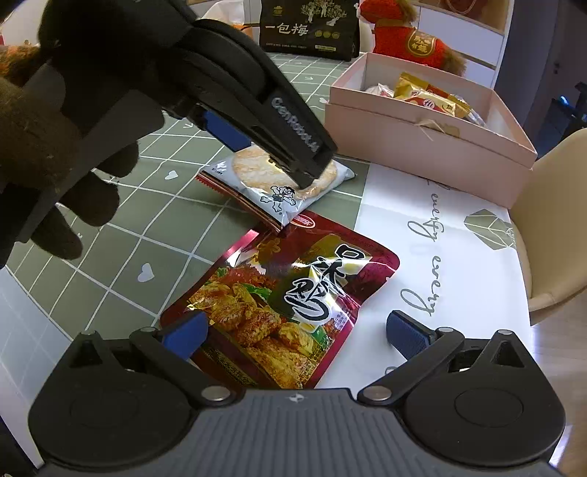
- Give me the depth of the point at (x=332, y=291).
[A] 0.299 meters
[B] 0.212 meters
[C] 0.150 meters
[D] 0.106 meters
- [C]
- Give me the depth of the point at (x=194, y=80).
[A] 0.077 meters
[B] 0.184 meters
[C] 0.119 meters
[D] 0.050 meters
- [A]
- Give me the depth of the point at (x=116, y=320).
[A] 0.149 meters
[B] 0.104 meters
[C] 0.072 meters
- [A]
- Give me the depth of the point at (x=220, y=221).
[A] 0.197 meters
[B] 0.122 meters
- [A]
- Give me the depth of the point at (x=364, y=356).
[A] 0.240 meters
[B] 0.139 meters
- [B]
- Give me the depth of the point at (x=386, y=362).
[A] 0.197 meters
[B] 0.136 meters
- [B]
